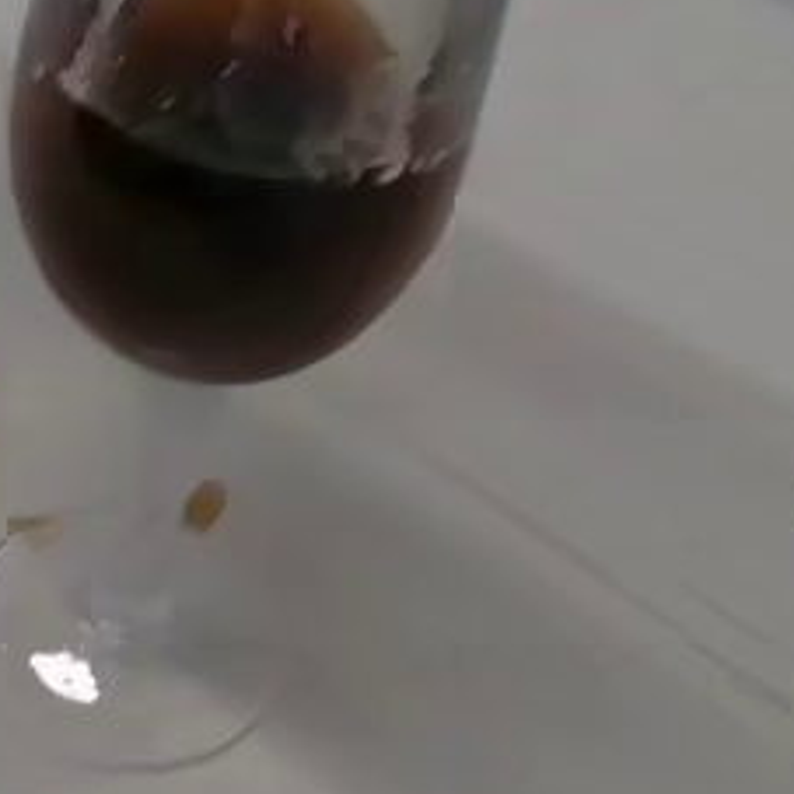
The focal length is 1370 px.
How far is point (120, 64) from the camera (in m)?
0.18
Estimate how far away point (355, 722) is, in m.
0.28
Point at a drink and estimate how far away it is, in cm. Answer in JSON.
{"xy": [225, 190], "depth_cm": 18.0}
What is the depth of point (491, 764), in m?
0.28
